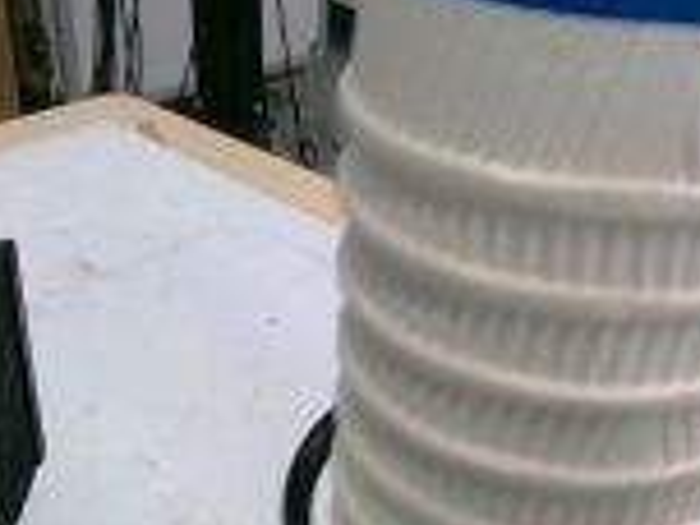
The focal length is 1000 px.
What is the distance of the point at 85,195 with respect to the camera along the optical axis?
60.1cm

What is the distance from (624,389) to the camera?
13.8 centimetres

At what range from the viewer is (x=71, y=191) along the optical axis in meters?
0.60

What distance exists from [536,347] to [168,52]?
1.68 metres

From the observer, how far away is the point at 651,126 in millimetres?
122

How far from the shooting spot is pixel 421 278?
0.468 feet

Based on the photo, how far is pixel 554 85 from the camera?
12.2 cm

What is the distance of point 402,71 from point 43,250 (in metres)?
0.44

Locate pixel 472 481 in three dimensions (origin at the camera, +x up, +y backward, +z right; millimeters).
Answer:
(-34, -152, 19)

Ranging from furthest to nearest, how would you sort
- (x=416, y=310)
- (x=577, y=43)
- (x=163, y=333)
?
(x=163, y=333) > (x=416, y=310) > (x=577, y=43)

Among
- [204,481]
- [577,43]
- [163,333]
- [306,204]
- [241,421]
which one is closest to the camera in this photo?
[577,43]

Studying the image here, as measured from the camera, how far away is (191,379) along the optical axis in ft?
1.43

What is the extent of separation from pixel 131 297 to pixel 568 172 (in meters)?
0.40

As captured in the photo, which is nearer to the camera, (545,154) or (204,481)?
(545,154)

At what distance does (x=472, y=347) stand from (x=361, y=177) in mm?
30

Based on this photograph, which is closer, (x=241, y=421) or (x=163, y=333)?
(x=241, y=421)

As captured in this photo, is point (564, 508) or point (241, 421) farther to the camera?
point (241, 421)

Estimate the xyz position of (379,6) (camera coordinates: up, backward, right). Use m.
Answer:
(0.034, -0.137, 0.004)

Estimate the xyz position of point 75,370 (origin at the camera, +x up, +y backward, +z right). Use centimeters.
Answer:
(-4.9, -44.2, -12.2)

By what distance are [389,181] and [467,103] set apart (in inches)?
0.75

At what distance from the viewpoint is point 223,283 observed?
0.51m

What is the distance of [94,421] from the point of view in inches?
16.17

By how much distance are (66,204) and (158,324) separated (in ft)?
0.48
